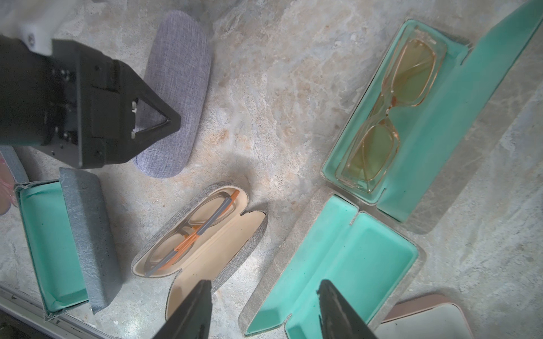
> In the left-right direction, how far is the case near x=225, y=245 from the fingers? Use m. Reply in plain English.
Approximately 0.052 m to the left.
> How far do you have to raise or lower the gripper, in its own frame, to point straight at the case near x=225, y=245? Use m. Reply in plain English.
Go 0.096 m down.
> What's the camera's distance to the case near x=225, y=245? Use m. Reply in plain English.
Depth: 0.245 m.
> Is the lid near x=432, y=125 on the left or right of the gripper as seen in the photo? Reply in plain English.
Looks like right.
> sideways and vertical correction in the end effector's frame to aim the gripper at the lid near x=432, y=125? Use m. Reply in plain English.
It's 0.146 m to the right and 0.051 m up.
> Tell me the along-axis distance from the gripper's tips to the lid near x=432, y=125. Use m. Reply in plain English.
I'd say 0.106 m.
